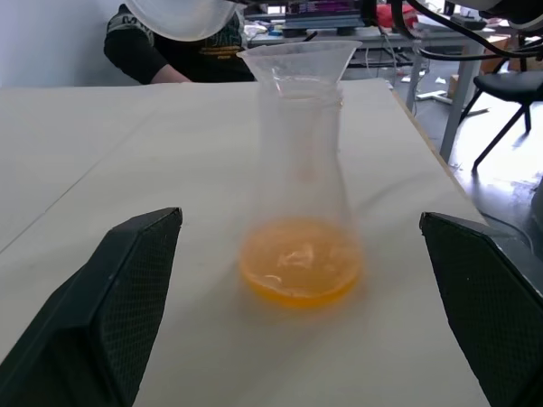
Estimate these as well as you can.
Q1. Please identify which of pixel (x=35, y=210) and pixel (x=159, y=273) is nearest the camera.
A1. Pixel (x=159, y=273), it seems.

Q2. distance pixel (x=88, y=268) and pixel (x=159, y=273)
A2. 1.9 cm or so.

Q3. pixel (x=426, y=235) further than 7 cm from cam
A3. yes

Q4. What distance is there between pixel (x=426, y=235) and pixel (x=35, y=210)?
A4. approx 38.0 cm

